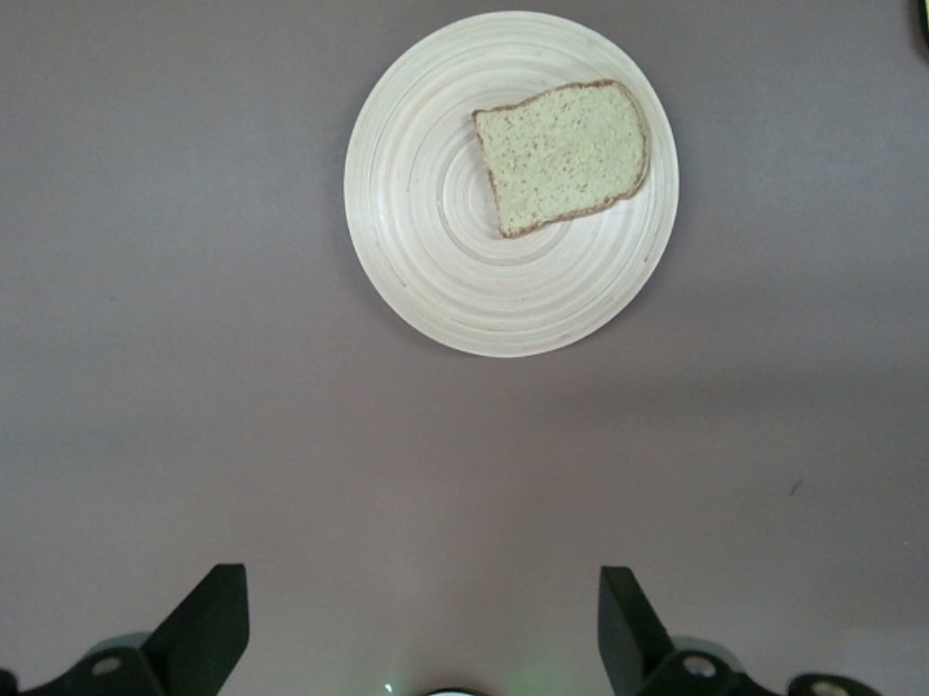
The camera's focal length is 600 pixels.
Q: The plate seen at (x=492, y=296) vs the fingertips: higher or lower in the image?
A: Higher
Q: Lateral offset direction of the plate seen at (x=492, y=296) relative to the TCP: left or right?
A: Right
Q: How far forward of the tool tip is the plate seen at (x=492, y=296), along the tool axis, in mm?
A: 432 mm
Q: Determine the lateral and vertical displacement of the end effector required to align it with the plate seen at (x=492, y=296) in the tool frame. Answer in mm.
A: Right 40 mm, then up 103 mm
